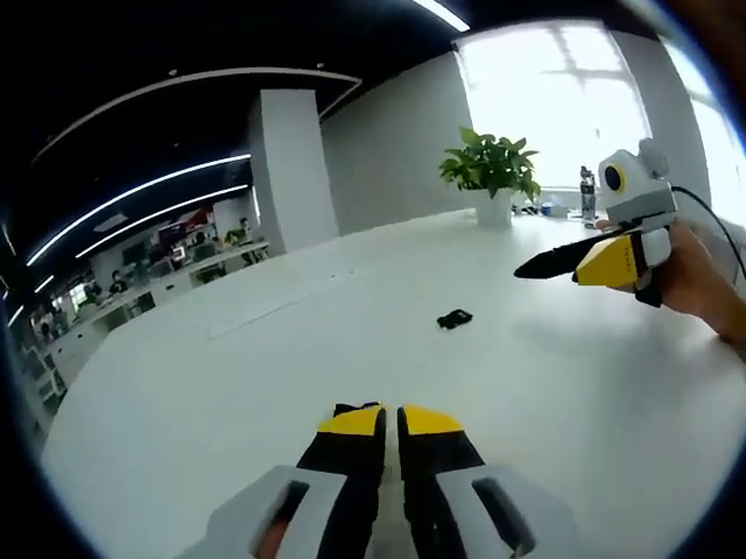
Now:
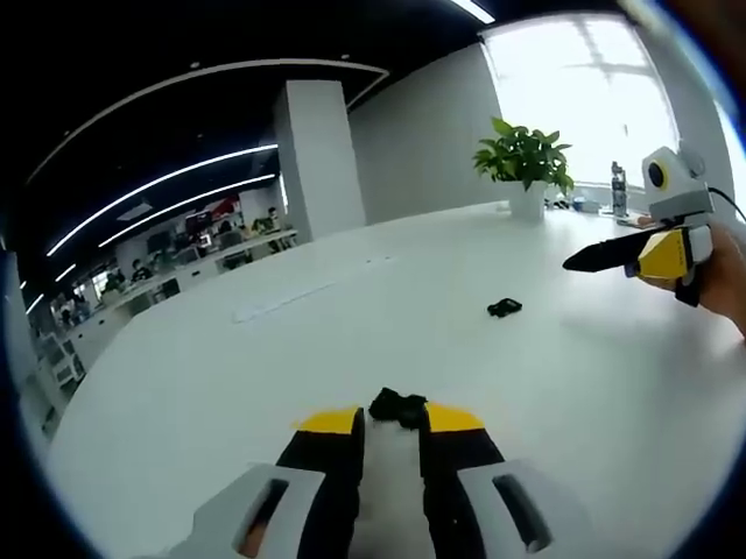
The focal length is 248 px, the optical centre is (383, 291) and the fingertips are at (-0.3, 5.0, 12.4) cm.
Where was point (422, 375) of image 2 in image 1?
[385, 381]
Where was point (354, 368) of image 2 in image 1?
[318, 379]
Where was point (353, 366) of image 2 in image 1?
[317, 377]
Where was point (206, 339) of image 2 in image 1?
[182, 353]
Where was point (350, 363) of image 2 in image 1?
[314, 375]
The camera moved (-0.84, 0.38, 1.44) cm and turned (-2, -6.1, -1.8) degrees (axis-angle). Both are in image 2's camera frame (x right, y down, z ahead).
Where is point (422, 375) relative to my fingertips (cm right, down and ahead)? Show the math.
In image 1: (385, 381)
Lens distortion: too large to triangulate
Depth by eye ≈ 15.0 cm
Right of the camera ≈ 2.5 cm
Down from the camera ≈ 5.3 cm
Offset = (right, down, depth) − fingertips = (2.5, 5.3, 15.0) − (-0.3, 5.0, 12.4) = (2.8, 0.3, 2.6) cm
Between the fingers? no
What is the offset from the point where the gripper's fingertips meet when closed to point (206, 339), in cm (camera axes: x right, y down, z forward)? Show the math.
In image 1: (182, 353)
Lens distortion: too large to triangulate
Depth by eye ≈ 24.6 cm
Right of the camera ≈ -22.0 cm
Down from the camera ≈ 5.9 cm
Offset = (right, down, depth) − fingertips = (-22.0, 5.9, 24.6) − (-0.3, 5.0, 12.4) = (-21.7, 0.9, 12.2) cm
Between the fingers? no
